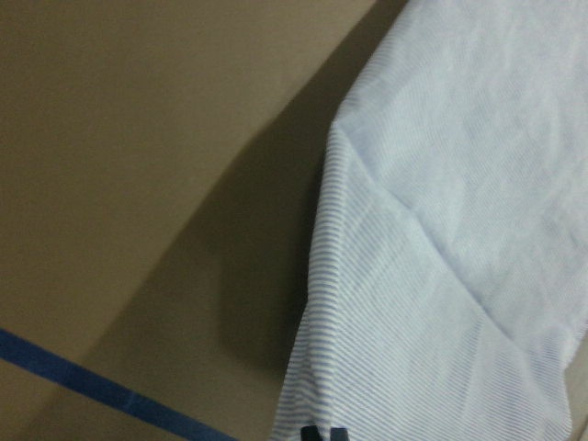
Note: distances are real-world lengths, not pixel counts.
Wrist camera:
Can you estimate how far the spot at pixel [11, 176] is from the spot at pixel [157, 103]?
about 2.2 inches

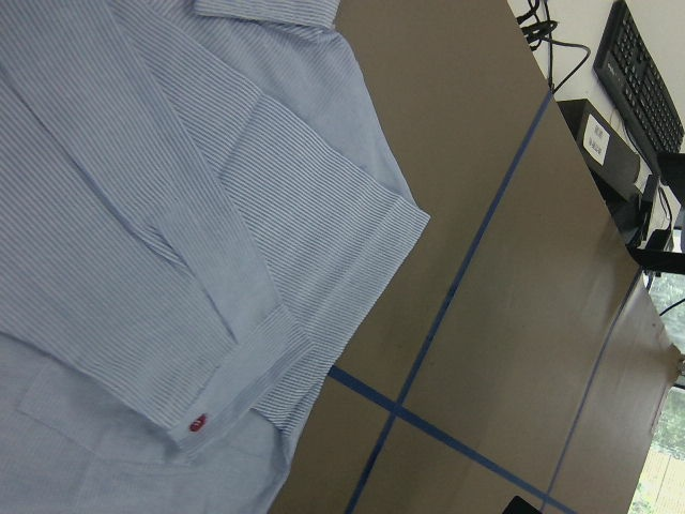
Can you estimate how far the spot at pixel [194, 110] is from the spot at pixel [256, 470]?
about 10.2 inches

